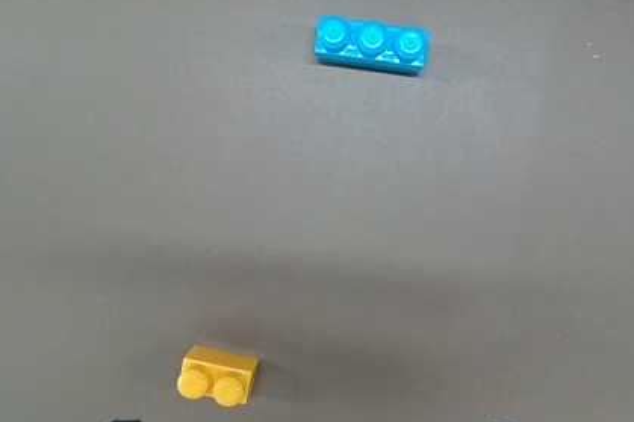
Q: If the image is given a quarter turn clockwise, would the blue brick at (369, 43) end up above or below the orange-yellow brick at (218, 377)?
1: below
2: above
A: 1
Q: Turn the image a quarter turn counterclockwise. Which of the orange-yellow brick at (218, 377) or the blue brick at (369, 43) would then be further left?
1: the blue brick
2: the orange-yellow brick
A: 1
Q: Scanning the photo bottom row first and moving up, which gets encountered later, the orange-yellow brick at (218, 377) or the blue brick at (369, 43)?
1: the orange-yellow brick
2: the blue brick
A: 2
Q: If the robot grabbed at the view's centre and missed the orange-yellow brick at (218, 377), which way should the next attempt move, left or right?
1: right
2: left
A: 2
